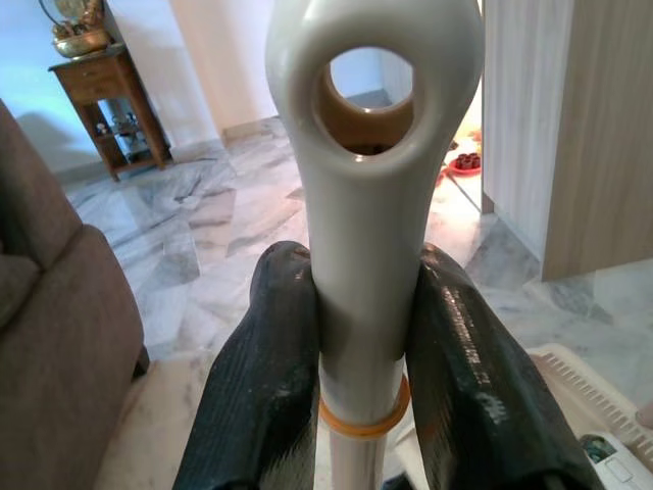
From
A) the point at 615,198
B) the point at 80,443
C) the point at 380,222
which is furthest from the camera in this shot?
the point at 615,198

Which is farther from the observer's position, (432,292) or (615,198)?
(615,198)

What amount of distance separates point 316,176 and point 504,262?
1240 mm

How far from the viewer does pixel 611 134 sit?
2.886 feet

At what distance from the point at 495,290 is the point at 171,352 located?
910mm

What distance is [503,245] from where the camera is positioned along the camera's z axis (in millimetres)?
1268

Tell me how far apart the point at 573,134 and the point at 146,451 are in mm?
1148

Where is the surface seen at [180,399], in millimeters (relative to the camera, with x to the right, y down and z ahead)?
(-370, 385, 1030)

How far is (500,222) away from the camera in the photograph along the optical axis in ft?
4.453

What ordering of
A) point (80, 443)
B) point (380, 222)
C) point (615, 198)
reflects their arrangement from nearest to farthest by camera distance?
point (380, 222) < point (80, 443) < point (615, 198)

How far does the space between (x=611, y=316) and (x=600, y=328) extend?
0.155 ft

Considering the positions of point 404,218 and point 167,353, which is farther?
point 167,353

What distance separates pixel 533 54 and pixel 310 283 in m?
1.035

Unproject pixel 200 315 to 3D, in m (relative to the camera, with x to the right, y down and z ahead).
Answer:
(-0.398, 0.223, 1.289)

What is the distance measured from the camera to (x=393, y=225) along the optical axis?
0.217ft

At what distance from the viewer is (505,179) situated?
47.05 inches

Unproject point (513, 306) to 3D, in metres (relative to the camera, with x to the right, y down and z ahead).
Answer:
(0.465, 0.161, 1.060)

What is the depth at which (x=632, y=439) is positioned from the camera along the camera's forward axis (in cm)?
45.5

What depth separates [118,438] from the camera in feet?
3.188

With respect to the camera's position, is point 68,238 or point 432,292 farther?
point 68,238

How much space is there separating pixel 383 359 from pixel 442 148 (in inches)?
1.77

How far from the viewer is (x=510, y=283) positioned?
1132 millimetres

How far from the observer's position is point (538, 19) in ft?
2.850
